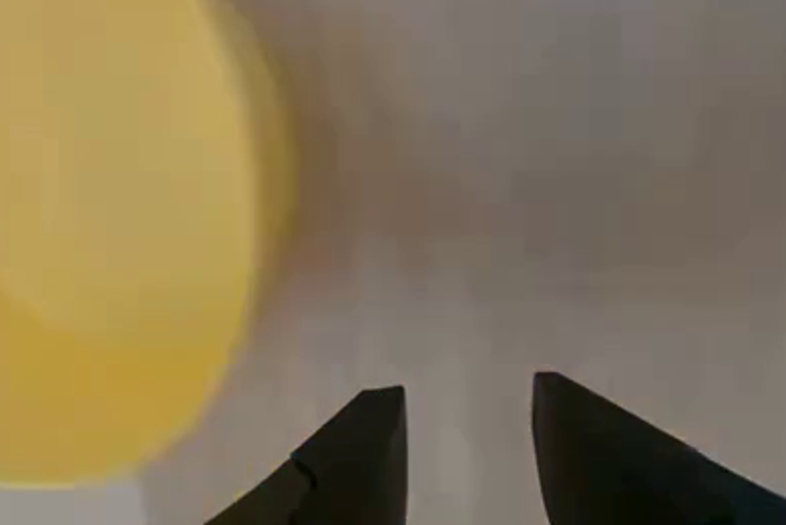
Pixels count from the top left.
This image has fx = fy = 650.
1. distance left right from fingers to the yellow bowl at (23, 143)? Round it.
10 cm to the left
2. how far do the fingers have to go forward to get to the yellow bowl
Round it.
5 cm
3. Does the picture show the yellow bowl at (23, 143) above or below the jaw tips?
above
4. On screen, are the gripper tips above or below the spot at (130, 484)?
above
